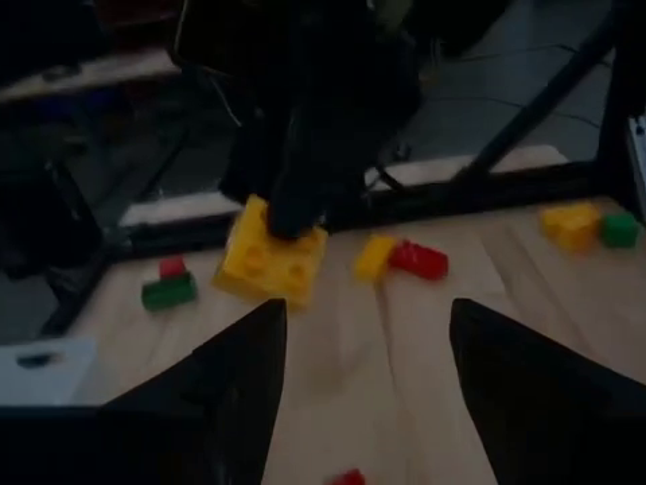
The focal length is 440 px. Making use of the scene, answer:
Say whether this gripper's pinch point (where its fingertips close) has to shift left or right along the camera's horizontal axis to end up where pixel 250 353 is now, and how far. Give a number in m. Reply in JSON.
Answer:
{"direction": "left", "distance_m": 0.026}

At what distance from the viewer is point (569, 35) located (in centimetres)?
421.8

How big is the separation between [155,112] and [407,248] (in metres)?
3.645

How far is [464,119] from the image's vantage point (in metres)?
3.246

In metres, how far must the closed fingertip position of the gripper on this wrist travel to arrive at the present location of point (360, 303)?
0.393

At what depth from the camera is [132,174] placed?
10.845ft

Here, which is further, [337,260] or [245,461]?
[337,260]

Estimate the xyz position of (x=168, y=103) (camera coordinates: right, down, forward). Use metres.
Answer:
(-1.276, -1.155, 3.643)

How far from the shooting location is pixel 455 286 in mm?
494

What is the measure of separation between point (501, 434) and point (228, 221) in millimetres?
632

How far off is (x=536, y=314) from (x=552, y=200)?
235 mm

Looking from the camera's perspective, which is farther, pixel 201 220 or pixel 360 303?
pixel 201 220

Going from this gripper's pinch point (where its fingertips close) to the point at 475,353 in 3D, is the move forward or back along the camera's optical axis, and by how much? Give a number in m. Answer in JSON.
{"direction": "back", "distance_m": 0.019}

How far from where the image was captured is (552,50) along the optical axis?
4149 millimetres

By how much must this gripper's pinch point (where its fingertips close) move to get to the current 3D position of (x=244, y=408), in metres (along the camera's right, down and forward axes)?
(-0.026, 0.007, -0.038)

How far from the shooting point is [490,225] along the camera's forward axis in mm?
581

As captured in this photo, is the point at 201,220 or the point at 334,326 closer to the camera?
the point at 334,326

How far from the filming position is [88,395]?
369 millimetres

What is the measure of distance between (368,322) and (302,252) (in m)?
0.333

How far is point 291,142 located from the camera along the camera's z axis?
155mm

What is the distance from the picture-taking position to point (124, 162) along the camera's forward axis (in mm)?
3447

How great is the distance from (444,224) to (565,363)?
54.8cm

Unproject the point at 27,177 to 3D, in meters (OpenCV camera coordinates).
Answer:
(-1.408, -0.311, 2.101)

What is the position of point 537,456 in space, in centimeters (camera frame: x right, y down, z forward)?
(3.5, 3.5, 6.9)

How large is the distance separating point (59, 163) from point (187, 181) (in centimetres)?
104.7

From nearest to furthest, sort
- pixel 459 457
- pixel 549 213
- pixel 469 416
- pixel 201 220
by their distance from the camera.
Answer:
pixel 459 457 < pixel 469 416 < pixel 549 213 < pixel 201 220

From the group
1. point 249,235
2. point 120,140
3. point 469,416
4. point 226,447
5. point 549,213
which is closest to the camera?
point 226,447
